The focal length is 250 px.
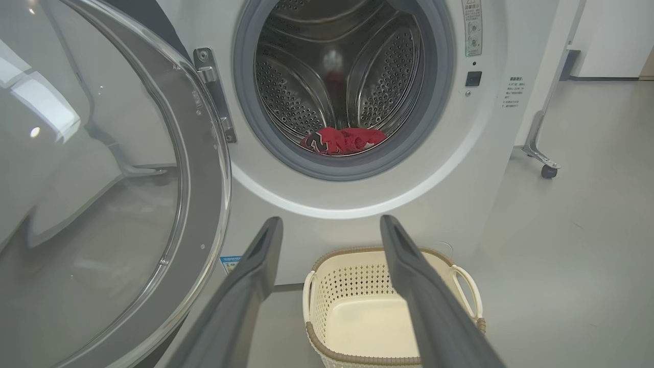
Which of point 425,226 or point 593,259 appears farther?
point 593,259

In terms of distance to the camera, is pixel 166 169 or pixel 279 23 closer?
pixel 166 169

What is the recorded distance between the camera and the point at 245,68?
0.340 m

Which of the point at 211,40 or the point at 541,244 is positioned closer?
the point at 211,40

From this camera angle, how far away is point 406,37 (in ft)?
1.924

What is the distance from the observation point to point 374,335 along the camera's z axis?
1.574 feet

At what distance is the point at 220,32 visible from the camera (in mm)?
318

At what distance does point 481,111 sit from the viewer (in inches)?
14.97

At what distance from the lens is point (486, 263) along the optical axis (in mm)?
617

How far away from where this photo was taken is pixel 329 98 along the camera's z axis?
68.3cm

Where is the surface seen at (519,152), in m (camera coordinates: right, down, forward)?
(0.899, -0.128, 1.132)

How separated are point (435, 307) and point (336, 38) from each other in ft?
2.086

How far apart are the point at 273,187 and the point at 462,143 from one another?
1.081 feet

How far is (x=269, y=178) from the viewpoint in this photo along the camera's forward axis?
1.434ft

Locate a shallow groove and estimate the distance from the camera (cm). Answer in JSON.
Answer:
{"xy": [404, 248], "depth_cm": 7.8}

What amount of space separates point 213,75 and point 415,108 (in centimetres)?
30.9

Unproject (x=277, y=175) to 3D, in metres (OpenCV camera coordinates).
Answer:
(-0.082, -0.007, 0.436)

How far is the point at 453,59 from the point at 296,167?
28.3cm
